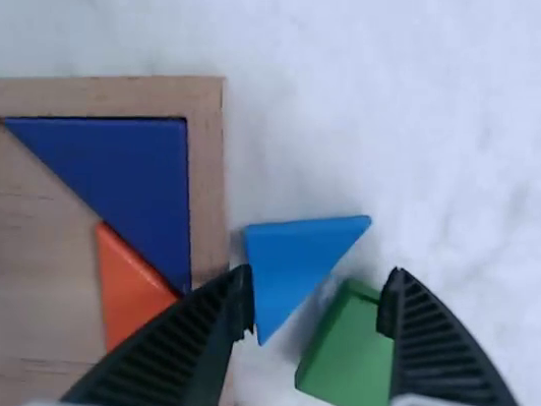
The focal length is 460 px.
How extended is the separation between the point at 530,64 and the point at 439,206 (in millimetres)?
41

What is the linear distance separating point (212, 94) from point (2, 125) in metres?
0.058

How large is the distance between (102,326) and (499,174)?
4.79 inches

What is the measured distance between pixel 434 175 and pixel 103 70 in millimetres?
92

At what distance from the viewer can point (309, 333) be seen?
13.7 cm

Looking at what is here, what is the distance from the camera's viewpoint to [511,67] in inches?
4.50

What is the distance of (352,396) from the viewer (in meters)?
0.130

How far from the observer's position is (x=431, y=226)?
0.126 meters

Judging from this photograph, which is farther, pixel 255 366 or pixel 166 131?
pixel 255 366

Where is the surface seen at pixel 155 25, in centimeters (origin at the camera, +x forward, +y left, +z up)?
(11.9, 3.0, 4.5)

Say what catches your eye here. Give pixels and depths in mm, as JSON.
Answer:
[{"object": "tabletop", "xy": [398, 89], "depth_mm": 118}, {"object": "light-blue triangle", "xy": [297, 255], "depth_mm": 121}, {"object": "tray", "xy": [207, 178], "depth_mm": 118}]

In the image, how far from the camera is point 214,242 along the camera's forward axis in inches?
4.84

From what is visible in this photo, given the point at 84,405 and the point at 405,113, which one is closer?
the point at 84,405

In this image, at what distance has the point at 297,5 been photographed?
4.53 inches

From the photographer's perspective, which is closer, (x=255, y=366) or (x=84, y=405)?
(x=84, y=405)

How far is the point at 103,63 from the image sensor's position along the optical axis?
12.3cm

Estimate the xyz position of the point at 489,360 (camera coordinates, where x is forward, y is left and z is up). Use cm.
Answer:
(9.0, -4.3, -3.1)

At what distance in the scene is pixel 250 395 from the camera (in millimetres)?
144
